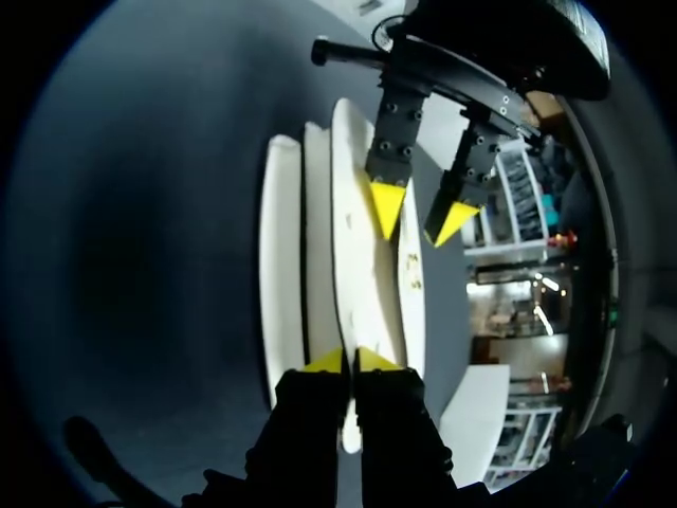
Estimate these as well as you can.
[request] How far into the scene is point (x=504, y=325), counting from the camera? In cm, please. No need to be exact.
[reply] 311 cm
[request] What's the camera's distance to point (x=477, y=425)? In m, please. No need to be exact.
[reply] 0.32 m
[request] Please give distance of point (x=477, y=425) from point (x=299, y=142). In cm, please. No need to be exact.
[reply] 57 cm
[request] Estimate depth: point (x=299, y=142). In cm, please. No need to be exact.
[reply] 17 cm
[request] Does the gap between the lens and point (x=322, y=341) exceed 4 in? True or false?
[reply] True
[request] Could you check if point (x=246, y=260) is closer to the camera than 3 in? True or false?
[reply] False
